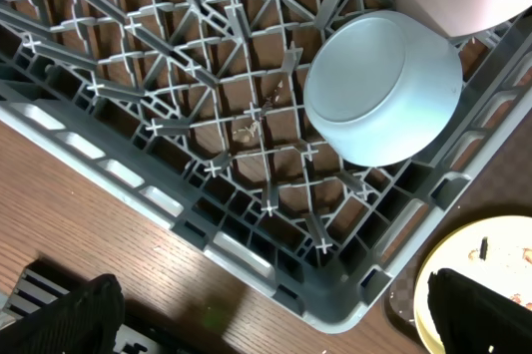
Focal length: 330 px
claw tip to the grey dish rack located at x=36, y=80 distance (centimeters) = 34
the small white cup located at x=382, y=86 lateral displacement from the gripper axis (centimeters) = 8 to the right
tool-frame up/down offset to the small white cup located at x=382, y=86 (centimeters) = 3 up
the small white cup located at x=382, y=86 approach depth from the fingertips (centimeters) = 15
